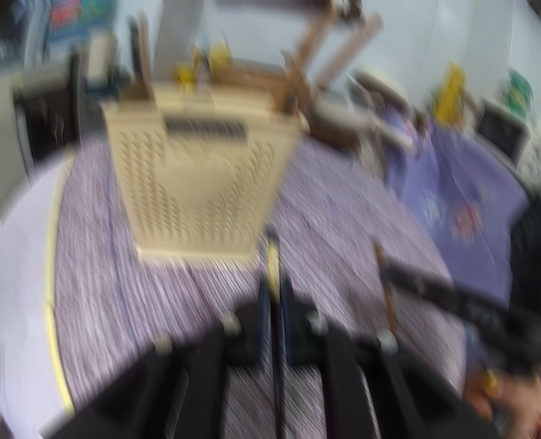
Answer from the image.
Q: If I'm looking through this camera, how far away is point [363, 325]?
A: 201 mm
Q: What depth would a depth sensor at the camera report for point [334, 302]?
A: 218 mm
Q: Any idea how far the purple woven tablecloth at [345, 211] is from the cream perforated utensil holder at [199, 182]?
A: 263 mm
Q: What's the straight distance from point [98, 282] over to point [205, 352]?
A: 181 mm
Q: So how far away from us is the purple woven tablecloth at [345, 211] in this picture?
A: 349 mm
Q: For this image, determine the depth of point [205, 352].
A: 63 mm
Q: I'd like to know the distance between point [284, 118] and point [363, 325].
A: 213 mm
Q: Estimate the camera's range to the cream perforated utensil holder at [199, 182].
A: 151 mm
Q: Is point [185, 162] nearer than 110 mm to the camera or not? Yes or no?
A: no
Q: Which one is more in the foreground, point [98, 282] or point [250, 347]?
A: point [250, 347]
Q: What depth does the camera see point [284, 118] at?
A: 165 mm
